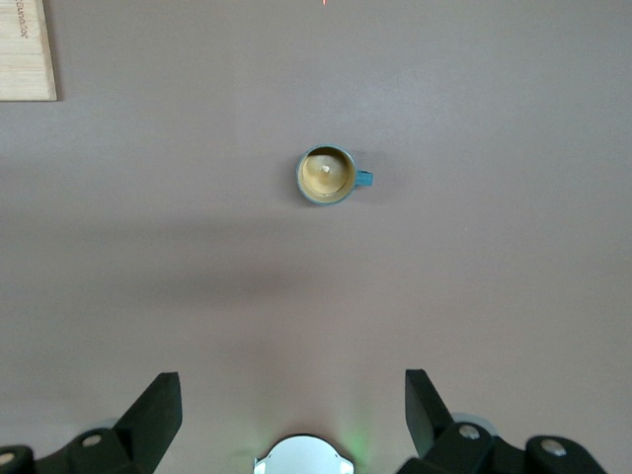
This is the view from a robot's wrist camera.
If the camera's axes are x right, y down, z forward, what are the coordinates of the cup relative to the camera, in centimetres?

(1.6, -10.1, 61.4)

